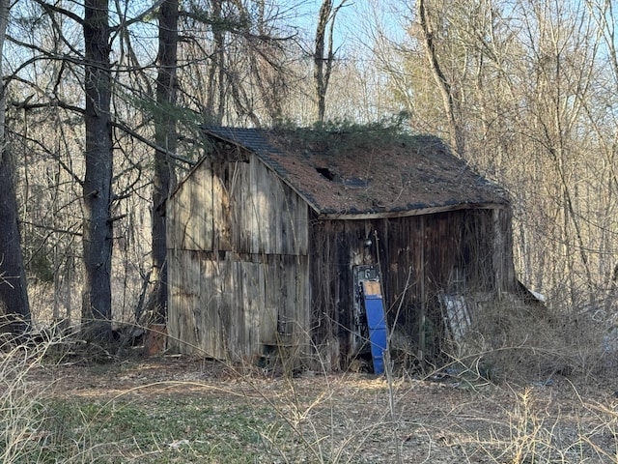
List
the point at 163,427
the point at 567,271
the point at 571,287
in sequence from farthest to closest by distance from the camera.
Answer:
the point at 567,271 → the point at 571,287 → the point at 163,427

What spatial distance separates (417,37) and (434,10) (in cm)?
94

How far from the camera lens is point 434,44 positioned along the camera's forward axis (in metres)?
21.2

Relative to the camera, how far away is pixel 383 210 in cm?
1167

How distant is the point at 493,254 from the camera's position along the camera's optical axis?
1359 centimetres

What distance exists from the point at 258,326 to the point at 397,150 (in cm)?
469

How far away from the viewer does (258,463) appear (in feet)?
21.5

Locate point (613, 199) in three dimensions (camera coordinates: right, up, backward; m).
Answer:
(8.95, 0.95, -21.03)

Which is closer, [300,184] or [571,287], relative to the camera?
[300,184]

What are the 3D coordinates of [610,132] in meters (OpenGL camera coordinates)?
(8.26, 2.71, -19.59)

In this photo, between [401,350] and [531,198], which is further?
[531,198]

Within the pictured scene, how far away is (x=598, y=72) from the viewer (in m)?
17.9

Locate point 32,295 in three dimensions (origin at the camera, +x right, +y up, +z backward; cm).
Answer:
(-721, -165, -1866)

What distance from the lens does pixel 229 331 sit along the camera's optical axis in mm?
12438

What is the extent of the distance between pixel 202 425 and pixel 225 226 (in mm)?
5113

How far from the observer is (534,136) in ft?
55.4

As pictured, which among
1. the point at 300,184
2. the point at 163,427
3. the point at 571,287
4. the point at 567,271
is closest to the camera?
the point at 163,427

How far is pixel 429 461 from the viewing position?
7062 mm

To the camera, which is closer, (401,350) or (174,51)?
(401,350)

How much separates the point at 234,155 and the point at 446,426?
6240 mm

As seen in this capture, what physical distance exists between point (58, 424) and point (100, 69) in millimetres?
6587

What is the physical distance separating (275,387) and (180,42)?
8888 millimetres

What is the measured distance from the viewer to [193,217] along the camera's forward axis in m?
13.1
